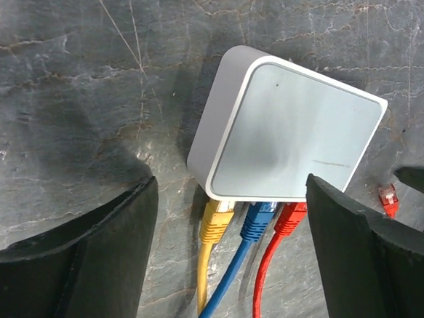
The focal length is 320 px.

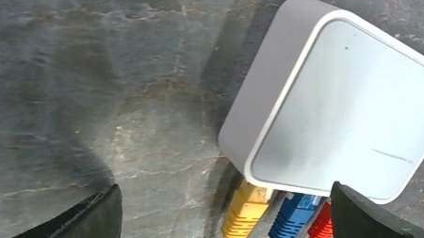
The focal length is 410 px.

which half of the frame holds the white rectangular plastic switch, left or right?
right

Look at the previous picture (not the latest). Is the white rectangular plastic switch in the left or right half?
right

